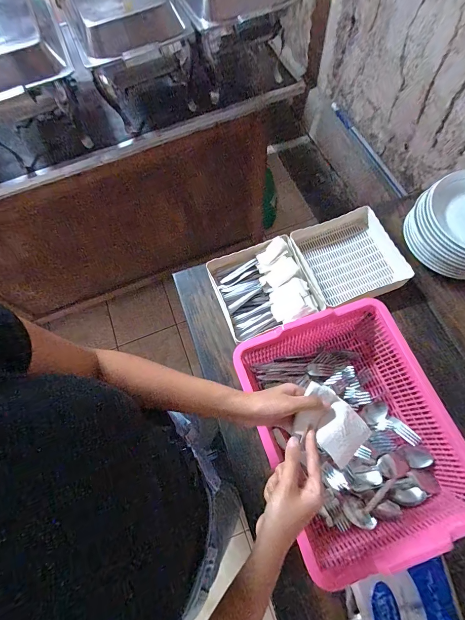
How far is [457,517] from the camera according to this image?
46.1cm

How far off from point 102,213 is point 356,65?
1402mm

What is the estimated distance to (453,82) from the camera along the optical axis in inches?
41.07

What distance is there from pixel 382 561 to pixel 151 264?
3.886 feet

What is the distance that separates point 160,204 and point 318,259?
62.2cm

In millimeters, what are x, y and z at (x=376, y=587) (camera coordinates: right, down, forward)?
(228, 440, 477)

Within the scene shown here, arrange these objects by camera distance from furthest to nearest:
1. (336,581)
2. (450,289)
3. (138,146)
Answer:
(138,146) > (450,289) > (336,581)

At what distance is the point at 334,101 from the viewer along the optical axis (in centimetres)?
161.1

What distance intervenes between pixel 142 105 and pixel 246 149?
0.34 meters

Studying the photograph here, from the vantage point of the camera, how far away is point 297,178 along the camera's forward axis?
1.85m

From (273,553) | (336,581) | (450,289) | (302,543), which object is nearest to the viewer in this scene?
(273,553)

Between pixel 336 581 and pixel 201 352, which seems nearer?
pixel 336 581

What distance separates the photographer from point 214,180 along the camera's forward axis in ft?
3.45

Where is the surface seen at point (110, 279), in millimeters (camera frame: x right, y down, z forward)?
(-518, -128, 1280)

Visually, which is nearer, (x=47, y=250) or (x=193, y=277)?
(x=193, y=277)

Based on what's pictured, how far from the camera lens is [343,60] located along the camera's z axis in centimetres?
147.6

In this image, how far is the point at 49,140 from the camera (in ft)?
2.76

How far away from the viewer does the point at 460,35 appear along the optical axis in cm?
97.1

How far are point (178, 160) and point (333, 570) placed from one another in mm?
1028

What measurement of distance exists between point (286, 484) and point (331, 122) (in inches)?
73.97

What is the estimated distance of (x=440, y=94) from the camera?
1.10 meters

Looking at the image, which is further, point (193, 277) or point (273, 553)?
point (193, 277)

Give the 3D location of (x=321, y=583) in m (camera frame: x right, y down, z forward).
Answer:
(0.132, 0.403, 0.443)
